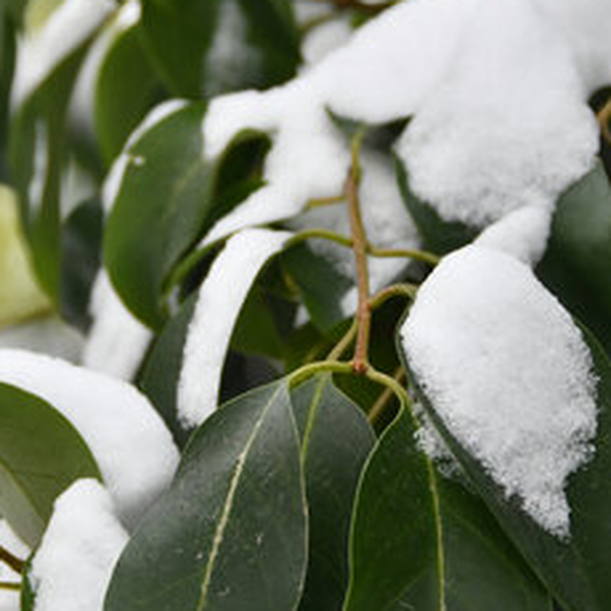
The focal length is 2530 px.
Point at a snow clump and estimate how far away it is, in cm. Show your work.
Position in the image: (506, 378)
Edge pixels: (452, 253), (569, 535)
Size in pixels = sqrt((569 - 452)^2 + (535 - 253)^2) = 305 px
True size: about 5.0 cm
Distance = focal length * true size / size in pixels = 2530 * 5.0 / 305 = 41.5 cm
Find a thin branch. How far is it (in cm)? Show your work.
Position in the image: (359, 256)
Edge pixels: (357, 131), (365, 373)
Size in pixels = sqrt((365 - 357)^2 + (373 - 131)^2) = 242 px
True size: about 4.2 cm
Distance = focal length * true size / size in pixels = 2530 * 4.2 / 242 = 43.9 cm
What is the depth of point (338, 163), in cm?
50.9
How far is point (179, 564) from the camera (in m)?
0.41
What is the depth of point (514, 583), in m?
0.41
